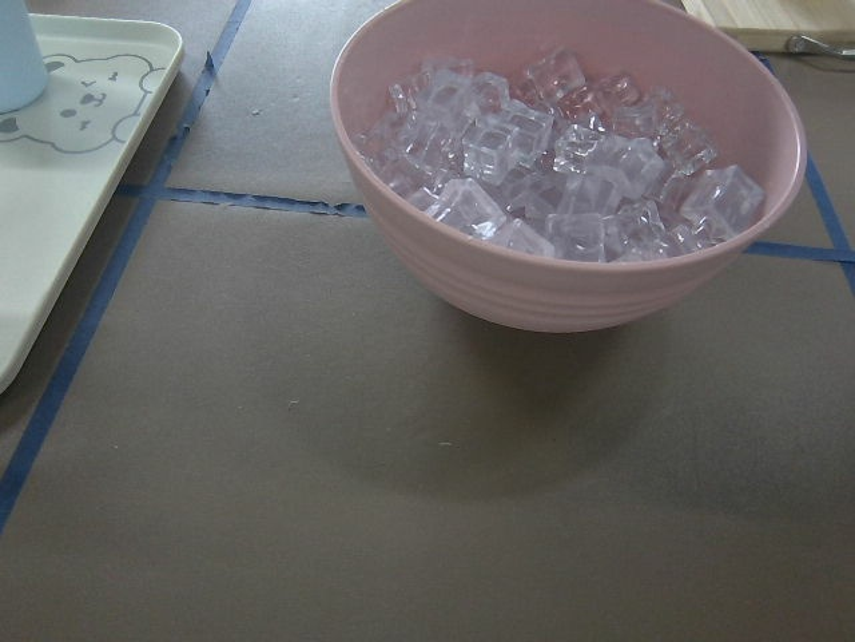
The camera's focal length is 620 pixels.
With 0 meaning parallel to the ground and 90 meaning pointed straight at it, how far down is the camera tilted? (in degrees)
54
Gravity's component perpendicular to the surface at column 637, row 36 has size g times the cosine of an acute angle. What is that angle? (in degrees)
71
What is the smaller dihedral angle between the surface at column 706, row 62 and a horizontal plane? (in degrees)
77
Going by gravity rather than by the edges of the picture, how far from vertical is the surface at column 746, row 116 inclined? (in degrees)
16
